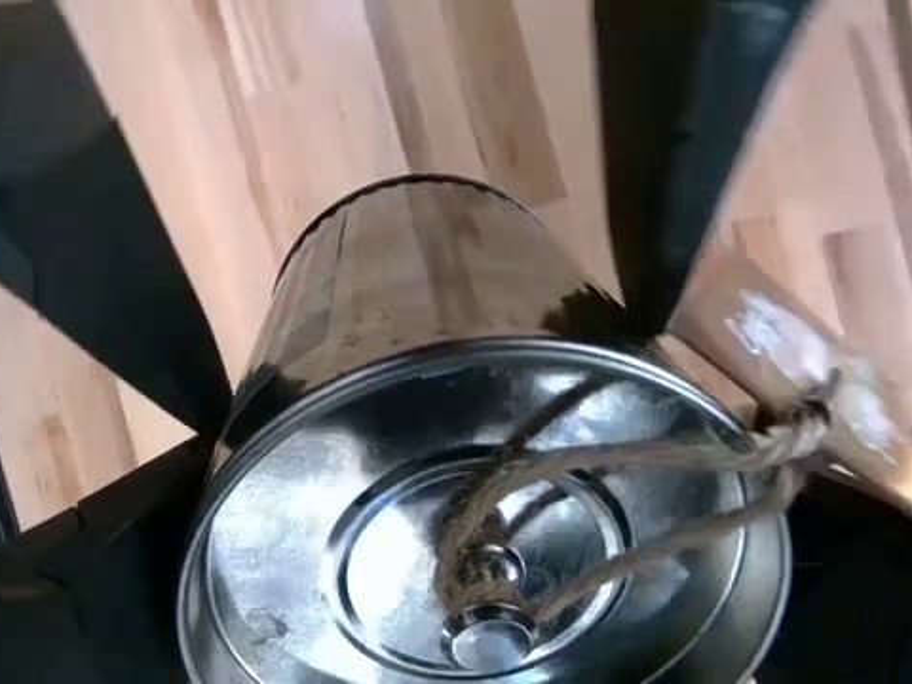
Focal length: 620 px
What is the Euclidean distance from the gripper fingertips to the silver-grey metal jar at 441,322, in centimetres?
4.4
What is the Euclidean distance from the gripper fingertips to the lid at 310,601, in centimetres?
4.0
